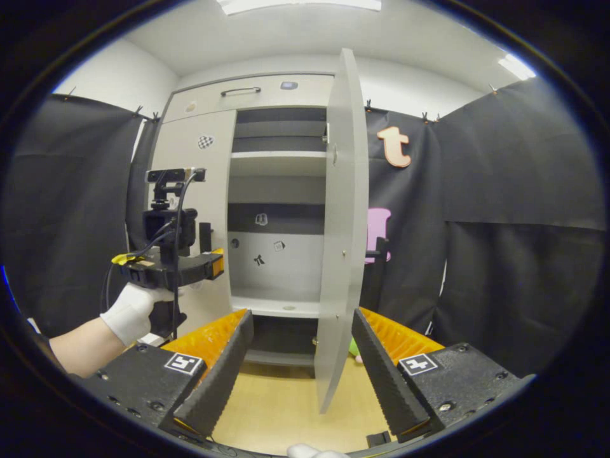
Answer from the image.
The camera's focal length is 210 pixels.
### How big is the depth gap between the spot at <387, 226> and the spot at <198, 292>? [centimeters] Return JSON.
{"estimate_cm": 54.1}

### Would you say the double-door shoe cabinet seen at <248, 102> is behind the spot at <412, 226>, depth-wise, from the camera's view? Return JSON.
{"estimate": false}

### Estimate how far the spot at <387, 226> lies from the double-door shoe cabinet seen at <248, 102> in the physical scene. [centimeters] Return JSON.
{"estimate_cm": 90.6}

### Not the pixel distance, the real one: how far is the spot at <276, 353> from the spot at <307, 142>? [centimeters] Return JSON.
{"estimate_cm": 90.2}

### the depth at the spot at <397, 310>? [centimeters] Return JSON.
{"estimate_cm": 105.3}

